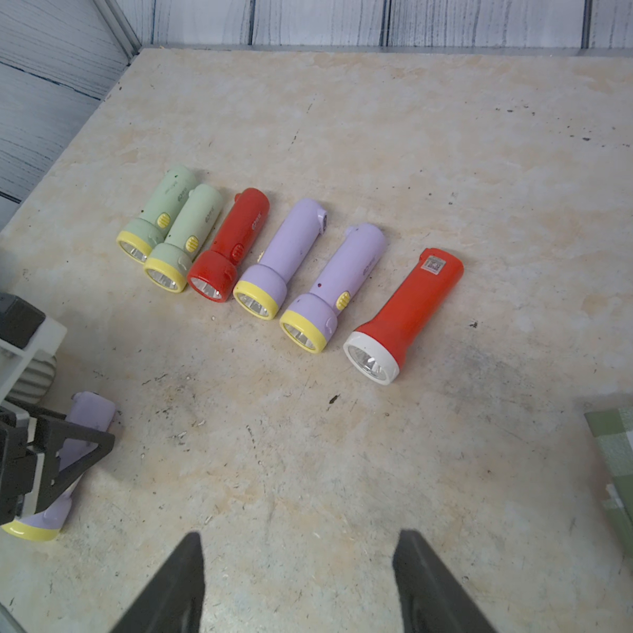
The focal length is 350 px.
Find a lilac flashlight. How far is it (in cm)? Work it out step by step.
Pixel: (307, 319)
Edge pixels: (295, 342), (374, 226)
Apparent size = √((374 - 295)² + (342 - 226)²) = 140 px
True size ≈ 12.0 cm
Distance = focal length · true size / apparent size = 350 · 12.0 / 140 = 30.0 cm
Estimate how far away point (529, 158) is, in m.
0.337
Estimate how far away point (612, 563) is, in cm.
21.5
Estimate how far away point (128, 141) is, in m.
0.539
